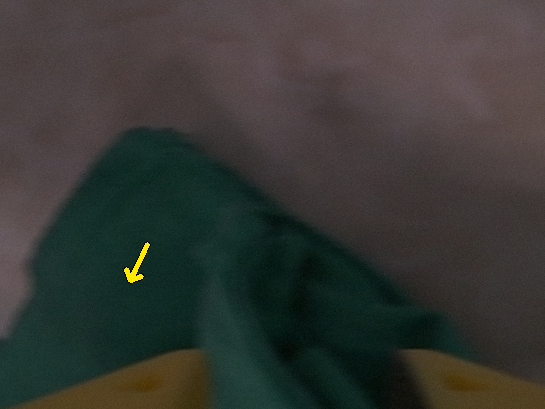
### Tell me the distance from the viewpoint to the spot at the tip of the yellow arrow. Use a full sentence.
The camera's distance to the spot at the tip of the yellow arrow comes out to 25 centimeters.

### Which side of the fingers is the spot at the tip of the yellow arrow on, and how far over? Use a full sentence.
The horizontal offset in the image from the tool tip to the spot at the tip of the yellow arrow is 7 centimeters left.

